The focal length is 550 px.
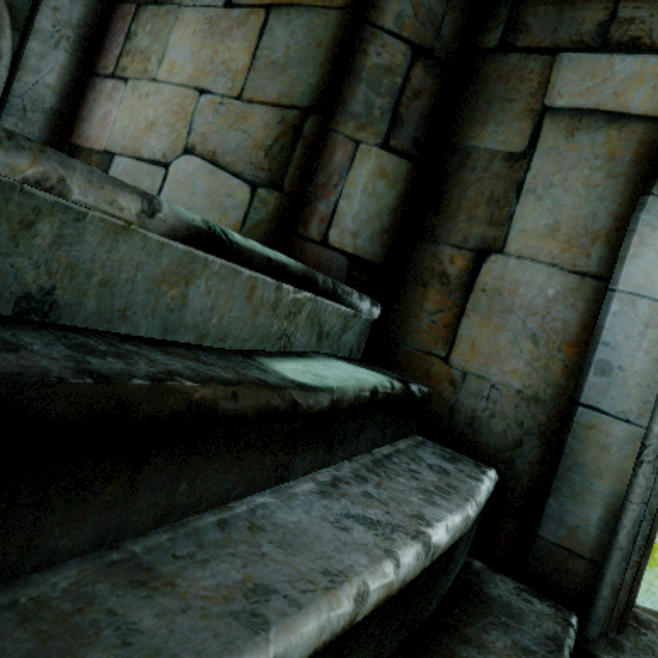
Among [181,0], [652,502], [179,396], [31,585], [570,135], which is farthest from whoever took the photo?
[181,0]

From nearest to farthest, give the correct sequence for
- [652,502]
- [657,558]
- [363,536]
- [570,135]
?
[363,536], [652,502], [570,135], [657,558]

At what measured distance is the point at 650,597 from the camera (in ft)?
54.8

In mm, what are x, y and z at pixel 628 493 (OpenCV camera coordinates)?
(976, 528, 1849)

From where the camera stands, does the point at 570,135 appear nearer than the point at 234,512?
No

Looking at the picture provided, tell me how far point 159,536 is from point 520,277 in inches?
65.9

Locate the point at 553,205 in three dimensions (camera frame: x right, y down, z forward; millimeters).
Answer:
(860, -482, 2081)

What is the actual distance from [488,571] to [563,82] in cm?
184

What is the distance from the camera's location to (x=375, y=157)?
226cm

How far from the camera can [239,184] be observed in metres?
2.46

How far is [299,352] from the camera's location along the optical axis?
5.56 ft

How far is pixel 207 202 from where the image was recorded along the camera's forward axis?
100 inches

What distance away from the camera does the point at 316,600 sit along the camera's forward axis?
85cm

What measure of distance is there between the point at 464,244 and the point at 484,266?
13 cm

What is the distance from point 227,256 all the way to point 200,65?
187 centimetres

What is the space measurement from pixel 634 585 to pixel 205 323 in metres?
1.74

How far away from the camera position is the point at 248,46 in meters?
2.53

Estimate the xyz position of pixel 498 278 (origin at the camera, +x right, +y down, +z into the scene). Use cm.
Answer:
(67, -21, 215)

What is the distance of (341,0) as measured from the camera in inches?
91.2

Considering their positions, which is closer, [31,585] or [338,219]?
[31,585]

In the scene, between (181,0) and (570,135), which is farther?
(181,0)

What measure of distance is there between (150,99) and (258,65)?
2.25ft

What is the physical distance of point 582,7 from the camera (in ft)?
6.89
